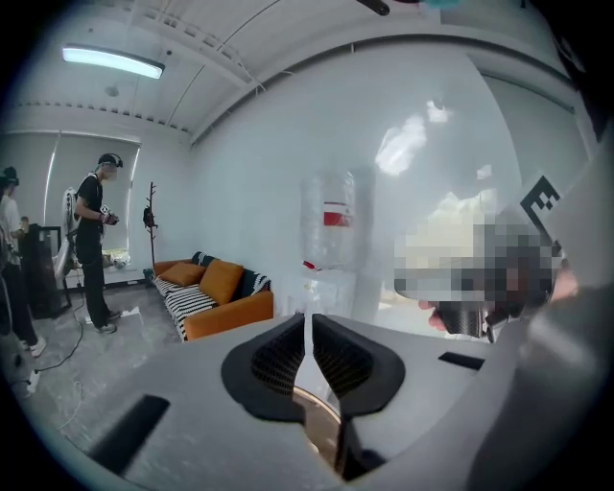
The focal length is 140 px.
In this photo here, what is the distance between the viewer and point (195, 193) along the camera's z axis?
2.078m

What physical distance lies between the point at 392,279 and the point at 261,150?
1.478 meters

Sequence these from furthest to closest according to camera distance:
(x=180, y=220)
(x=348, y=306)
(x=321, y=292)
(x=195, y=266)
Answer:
(x=180, y=220) → (x=195, y=266) → (x=348, y=306) → (x=321, y=292)

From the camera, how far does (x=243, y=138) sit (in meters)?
1.349

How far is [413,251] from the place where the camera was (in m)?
0.651

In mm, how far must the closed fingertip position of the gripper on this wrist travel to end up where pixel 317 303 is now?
528

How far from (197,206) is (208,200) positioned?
495 millimetres

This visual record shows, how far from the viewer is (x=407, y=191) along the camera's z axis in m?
0.648

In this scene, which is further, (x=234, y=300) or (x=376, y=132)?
(x=234, y=300)

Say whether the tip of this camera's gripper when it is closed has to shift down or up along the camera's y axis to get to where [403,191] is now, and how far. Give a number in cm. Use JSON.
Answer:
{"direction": "up", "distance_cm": 32.8}

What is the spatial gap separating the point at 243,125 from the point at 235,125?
8.84 inches

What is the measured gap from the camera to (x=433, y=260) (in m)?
0.597

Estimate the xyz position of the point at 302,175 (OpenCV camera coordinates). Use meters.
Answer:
(-0.029, -0.486, 0.971)

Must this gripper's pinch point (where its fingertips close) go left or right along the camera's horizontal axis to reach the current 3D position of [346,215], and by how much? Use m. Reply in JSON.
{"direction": "right", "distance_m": 0.168}

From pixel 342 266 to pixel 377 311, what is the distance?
1.228ft

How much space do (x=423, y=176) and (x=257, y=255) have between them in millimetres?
1308

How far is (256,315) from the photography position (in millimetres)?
998

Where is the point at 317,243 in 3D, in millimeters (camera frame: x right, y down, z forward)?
(45, 0, 629)

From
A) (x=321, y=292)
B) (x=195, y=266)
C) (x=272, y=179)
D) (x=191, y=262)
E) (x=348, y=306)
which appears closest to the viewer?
(x=321, y=292)

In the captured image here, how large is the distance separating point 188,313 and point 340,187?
52.85 inches

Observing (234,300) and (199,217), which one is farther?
(199,217)

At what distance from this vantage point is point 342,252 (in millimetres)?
651

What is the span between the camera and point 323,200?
0.598 metres

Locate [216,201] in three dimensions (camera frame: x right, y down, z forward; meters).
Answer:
(-1.143, -0.524, 1.621)

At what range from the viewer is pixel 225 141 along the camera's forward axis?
1.549 metres

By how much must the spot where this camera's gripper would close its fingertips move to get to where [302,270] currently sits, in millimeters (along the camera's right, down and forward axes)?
(-28, 80, 576)

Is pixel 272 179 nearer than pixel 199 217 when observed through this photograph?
Yes
